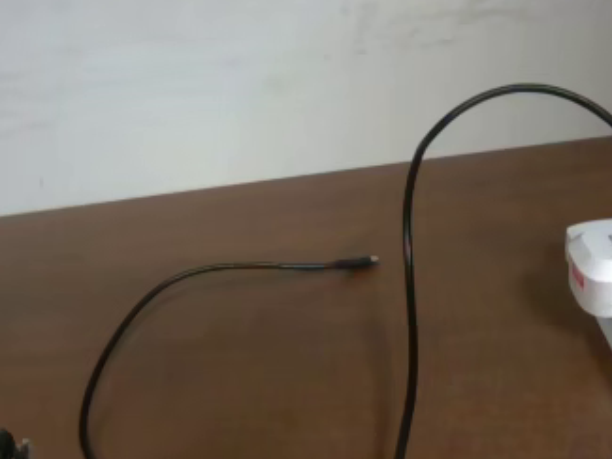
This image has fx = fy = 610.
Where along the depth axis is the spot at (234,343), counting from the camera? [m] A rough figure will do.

~0.41 meters

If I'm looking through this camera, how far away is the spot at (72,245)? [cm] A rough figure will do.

~58 centimeters

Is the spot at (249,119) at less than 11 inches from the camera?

no

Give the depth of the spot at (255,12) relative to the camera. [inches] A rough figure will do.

~22 inches

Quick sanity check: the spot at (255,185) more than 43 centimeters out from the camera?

yes

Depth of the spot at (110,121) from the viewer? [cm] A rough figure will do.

~62 centimeters

